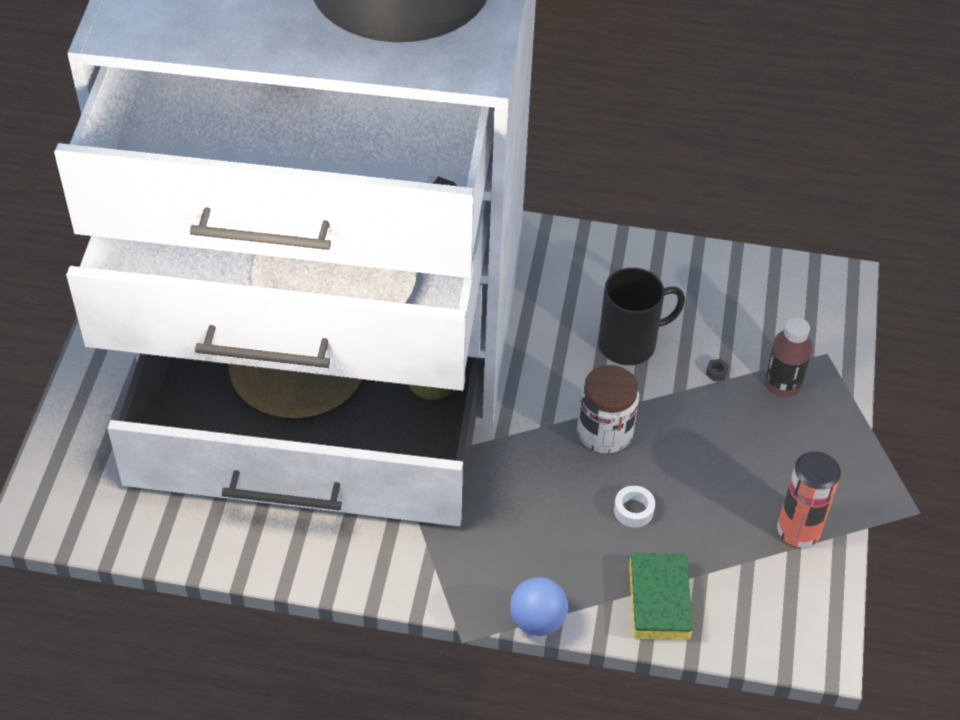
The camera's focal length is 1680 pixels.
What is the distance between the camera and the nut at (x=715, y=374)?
7.1 feet.
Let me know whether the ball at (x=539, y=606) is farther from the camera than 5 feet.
Yes.
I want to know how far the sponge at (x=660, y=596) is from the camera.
6.4 feet.
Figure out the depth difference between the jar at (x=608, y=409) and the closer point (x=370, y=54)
1.0 feet.
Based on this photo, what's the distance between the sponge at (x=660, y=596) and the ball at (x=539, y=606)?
0.5 feet.
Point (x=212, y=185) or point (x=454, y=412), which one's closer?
Point (x=212, y=185).
